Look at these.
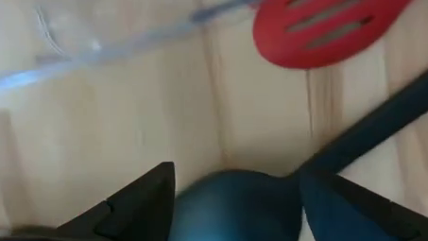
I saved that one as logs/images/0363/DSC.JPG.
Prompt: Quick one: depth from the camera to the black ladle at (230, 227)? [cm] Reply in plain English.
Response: 17.6 cm, roughly.

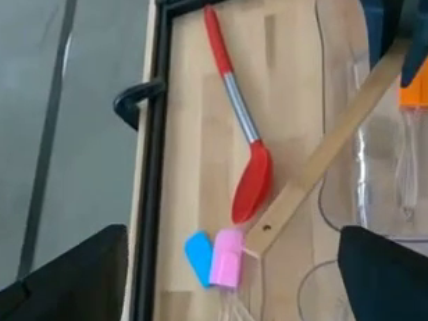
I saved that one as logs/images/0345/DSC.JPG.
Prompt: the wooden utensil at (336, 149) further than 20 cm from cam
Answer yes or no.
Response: yes

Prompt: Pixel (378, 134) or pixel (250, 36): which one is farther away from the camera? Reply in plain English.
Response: Pixel (250, 36) is more distant.

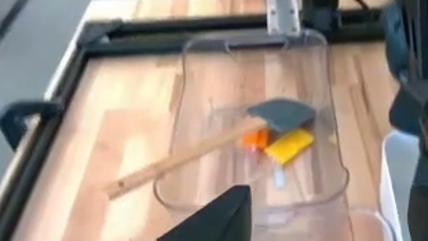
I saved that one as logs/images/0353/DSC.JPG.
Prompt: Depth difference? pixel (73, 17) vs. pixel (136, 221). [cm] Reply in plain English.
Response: It's 202.1 cm deeper.

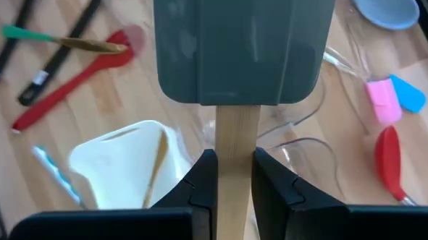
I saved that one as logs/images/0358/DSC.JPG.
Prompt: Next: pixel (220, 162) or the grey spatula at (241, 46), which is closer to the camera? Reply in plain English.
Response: It looks like the grey spatula at (241, 46) is nearer.

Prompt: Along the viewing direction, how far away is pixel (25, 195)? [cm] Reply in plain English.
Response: 39.3 cm from the camera.

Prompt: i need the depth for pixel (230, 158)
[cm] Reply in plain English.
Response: I'd estimate 9.8 cm.

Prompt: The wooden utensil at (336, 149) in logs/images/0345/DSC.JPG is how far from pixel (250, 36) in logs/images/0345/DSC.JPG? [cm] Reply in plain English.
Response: ~32.5 cm

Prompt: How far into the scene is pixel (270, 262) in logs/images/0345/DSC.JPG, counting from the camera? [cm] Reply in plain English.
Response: 47.0 cm, roughly.

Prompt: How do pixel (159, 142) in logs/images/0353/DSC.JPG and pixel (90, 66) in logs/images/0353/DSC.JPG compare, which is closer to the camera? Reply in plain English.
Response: Pixel (159, 142) in logs/images/0353/DSC.JPG is nearer.

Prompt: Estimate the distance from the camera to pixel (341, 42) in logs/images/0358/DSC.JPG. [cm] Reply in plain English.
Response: That's 34.4 cm.

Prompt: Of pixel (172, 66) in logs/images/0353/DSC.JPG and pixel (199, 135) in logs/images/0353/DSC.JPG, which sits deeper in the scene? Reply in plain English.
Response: Pixel (172, 66) in logs/images/0353/DSC.JPG, I'd say.

